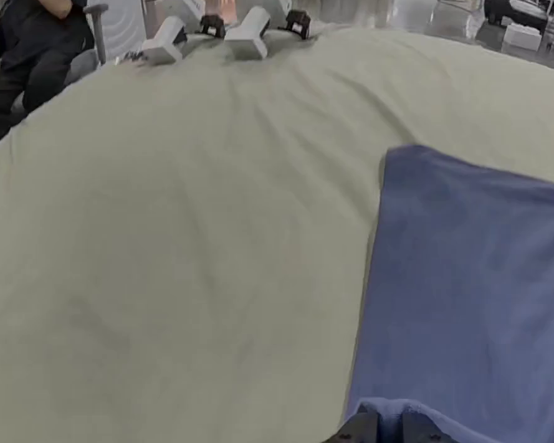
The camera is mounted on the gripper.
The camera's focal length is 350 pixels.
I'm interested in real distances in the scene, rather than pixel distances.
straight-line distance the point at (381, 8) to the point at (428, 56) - 139.4 in
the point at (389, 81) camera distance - 22.0 in
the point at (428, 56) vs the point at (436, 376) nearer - the point at (436, 376)
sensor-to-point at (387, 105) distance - 19.2 in
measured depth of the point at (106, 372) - 9.5 in
